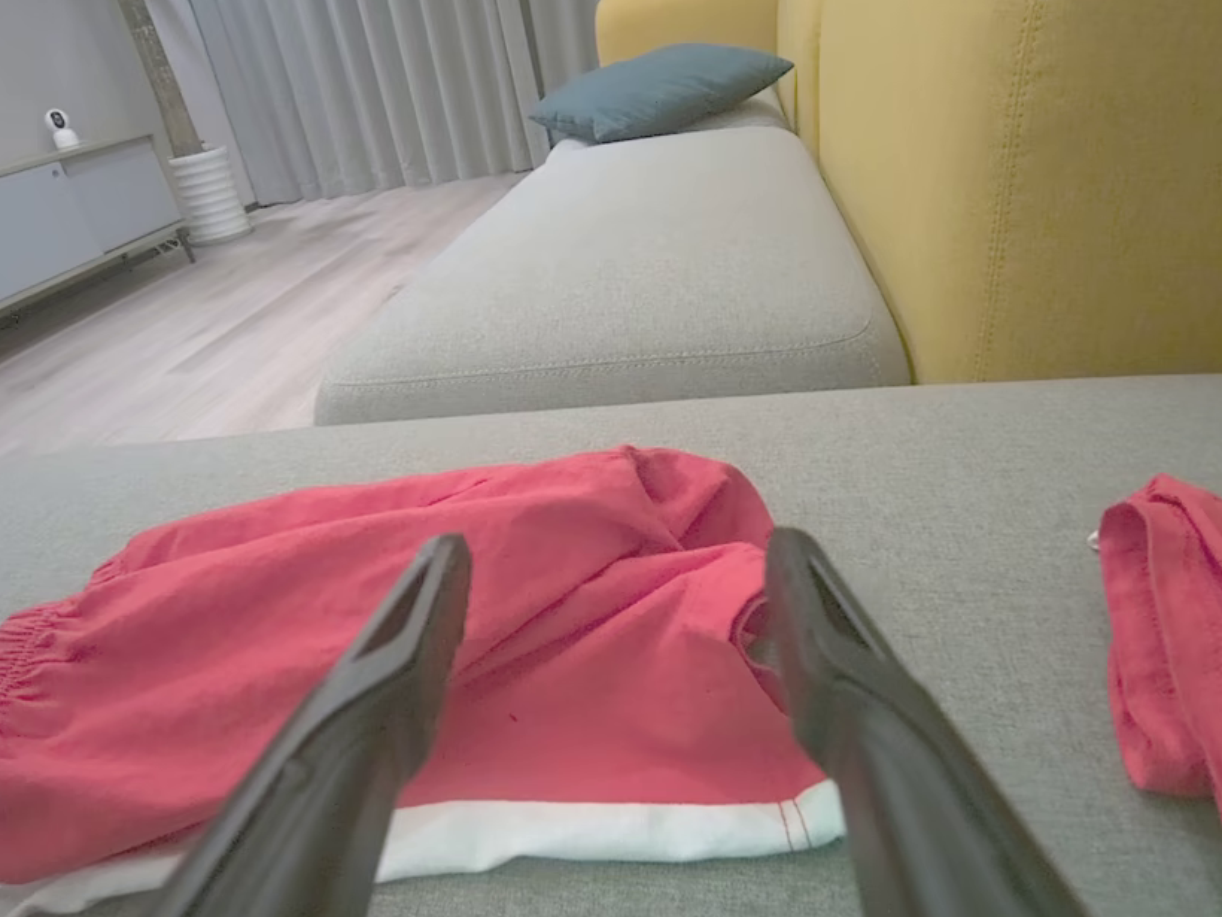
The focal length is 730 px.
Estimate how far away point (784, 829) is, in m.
0.20
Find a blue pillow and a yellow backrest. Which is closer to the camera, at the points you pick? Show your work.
Blue pillow: pixel (656, 91), depth ≈ 154.7 cm
Yellow backrest: pixel (1152, 103), depth ≈ 41.9 cm
Depths: 41.9 < 154.7
Closer: yellow backrest
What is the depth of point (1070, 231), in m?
0.47
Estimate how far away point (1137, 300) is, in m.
0.48
